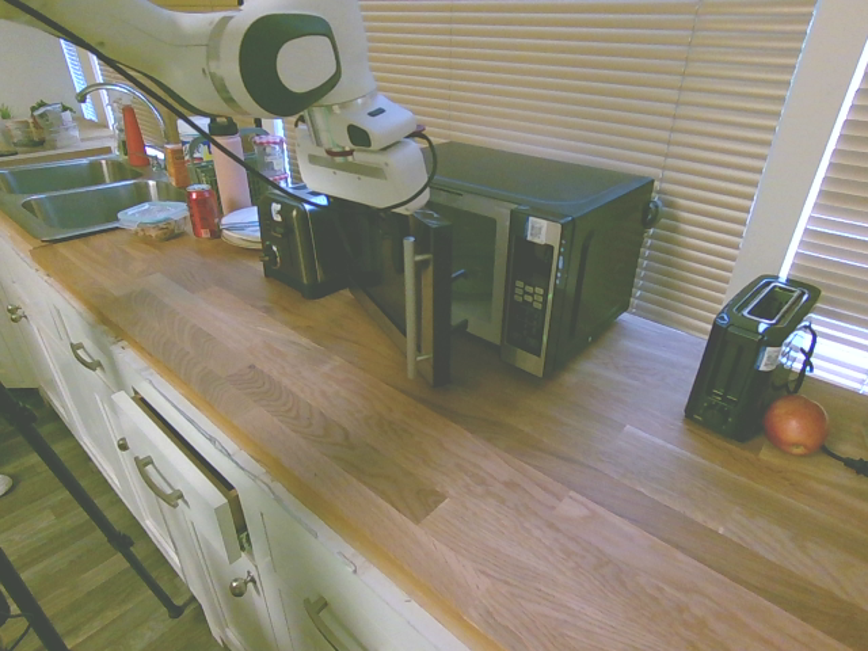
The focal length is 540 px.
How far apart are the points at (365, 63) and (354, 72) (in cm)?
2.0
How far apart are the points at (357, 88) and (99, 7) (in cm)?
23.0
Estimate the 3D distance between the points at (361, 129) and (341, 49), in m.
0.077
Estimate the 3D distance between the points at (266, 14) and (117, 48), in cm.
13.8
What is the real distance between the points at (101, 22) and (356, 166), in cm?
26.5
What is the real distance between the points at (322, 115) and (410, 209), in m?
0.135
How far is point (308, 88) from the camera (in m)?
0.498
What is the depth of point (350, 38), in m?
0.536
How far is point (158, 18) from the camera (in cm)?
49.8
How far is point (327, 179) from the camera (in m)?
0.672
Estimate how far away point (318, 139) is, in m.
0.595
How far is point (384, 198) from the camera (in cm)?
61.8
